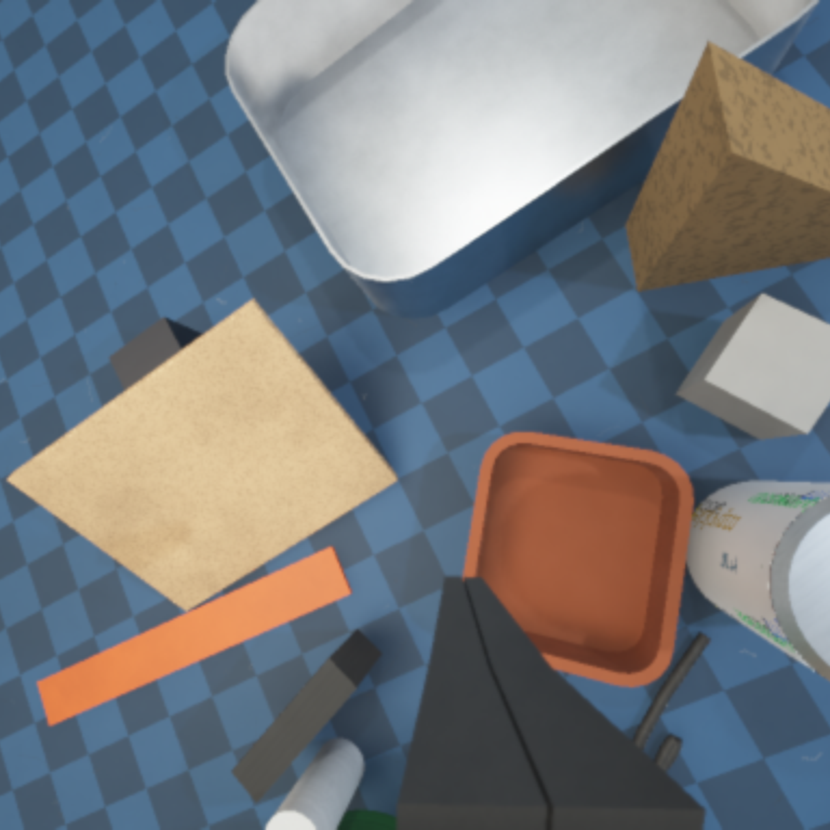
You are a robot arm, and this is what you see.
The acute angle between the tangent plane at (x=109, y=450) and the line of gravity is 48°.
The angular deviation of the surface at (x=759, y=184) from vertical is 0°.
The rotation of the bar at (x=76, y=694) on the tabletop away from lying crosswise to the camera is 25°.
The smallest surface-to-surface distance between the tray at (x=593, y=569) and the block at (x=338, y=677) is 0.061 m.
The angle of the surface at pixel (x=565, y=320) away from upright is 90°.
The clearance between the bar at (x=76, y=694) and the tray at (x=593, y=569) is 0.070 m.
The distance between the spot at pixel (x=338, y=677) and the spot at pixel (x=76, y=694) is 0.222 m.
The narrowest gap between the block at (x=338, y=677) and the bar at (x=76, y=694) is 0.021 m.
